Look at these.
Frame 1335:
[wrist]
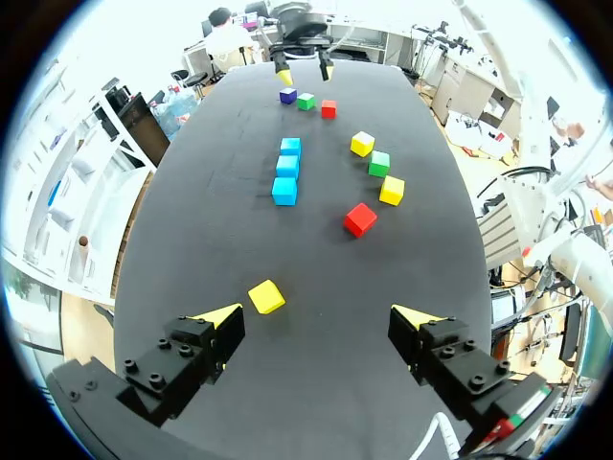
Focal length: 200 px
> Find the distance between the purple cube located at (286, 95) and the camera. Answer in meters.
0.394 m
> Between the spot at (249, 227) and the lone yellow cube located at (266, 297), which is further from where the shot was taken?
the spot at (249, 227)
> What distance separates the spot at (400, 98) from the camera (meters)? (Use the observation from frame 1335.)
0.440 m
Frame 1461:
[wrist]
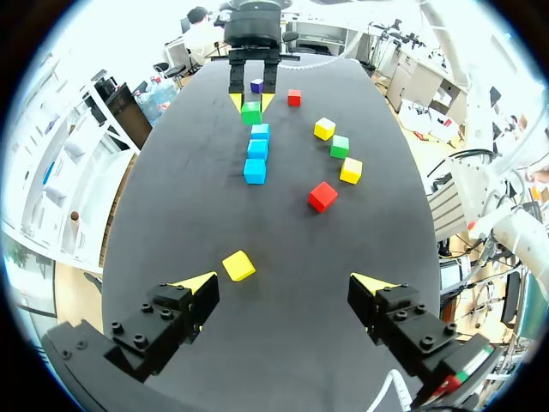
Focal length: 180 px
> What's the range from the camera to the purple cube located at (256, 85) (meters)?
0.394 m
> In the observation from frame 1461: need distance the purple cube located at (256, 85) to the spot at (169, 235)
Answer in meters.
0.415 m
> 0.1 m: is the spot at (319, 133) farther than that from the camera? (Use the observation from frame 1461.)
yes
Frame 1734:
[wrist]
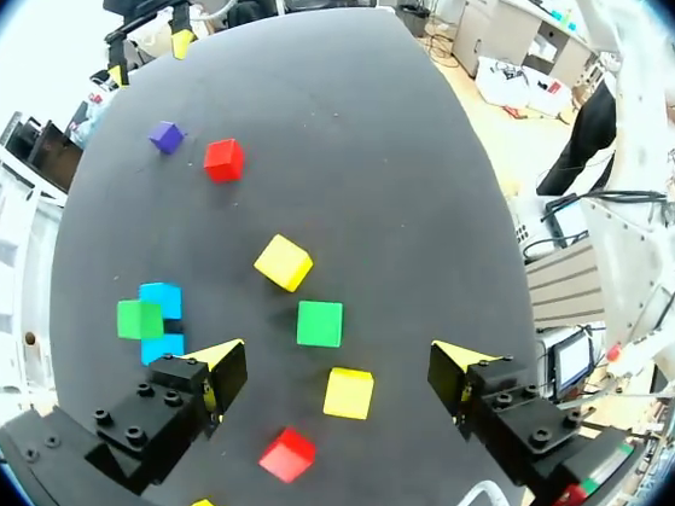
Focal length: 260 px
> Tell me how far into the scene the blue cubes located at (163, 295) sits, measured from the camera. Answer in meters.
0.181 m
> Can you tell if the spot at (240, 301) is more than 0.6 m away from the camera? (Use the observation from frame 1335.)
no
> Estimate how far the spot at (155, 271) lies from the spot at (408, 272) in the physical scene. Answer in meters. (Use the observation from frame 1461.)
0.425 m
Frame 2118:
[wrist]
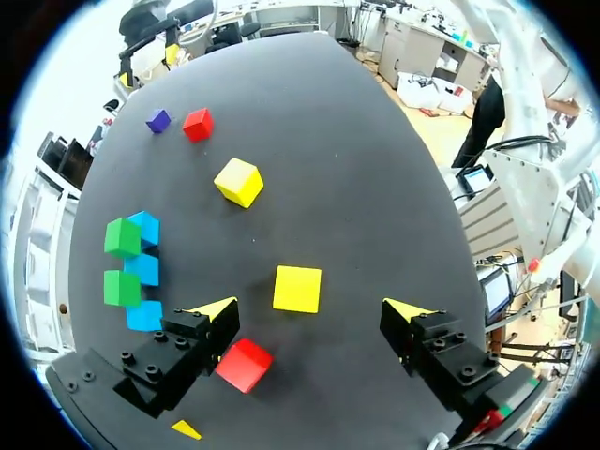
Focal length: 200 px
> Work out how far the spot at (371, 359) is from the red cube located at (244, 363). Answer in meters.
0.102 m
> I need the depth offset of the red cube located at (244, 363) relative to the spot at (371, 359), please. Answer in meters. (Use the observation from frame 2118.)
-0.022 m
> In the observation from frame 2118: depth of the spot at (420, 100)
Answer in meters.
1.261 m
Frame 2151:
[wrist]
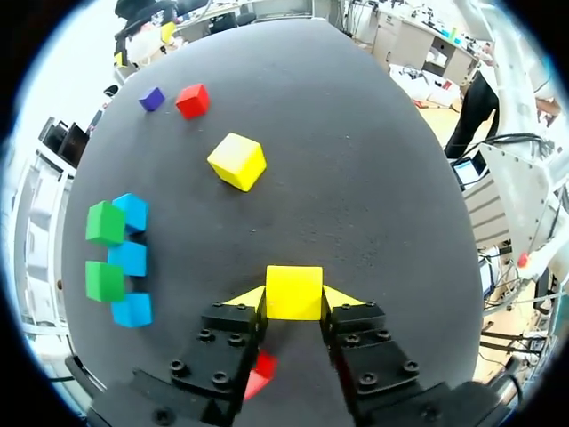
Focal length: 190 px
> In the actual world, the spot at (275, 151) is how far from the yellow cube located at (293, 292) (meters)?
0.118 m
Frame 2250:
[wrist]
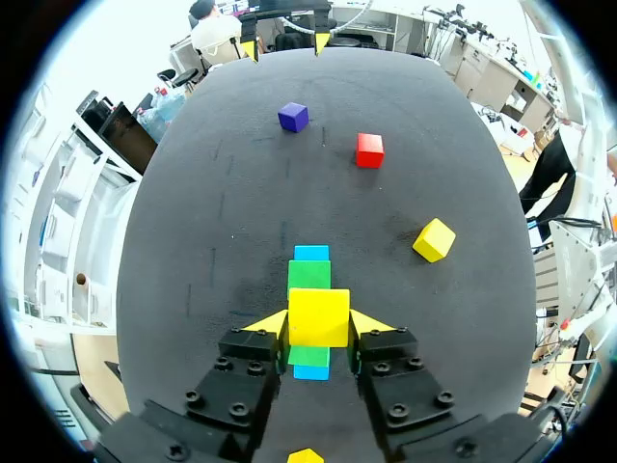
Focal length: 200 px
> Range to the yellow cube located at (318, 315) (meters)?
0.102 m
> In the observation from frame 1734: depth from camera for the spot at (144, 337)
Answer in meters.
0.143 m
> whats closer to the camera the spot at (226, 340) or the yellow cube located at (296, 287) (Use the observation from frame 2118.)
the spot at (226, 340)
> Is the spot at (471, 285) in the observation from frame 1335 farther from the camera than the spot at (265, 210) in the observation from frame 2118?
yes
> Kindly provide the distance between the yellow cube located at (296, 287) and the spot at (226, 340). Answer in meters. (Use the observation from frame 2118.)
0.058 m
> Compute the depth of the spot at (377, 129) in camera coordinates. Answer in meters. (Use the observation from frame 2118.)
0.212 m
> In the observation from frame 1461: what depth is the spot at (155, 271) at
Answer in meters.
0.240 m
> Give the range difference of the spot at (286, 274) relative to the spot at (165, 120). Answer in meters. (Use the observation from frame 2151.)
-0.082 m
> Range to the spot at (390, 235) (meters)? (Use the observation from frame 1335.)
0.279 m
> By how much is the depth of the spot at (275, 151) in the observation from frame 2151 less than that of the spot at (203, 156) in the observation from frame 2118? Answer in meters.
0.046 m
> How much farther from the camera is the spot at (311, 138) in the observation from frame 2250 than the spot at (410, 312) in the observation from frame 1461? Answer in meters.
0.207 m
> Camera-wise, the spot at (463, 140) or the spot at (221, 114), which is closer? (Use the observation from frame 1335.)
the spot at (221, 114)
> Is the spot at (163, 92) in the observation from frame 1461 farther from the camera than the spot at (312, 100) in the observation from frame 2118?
yes
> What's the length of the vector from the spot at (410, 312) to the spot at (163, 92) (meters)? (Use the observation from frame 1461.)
2.291 m
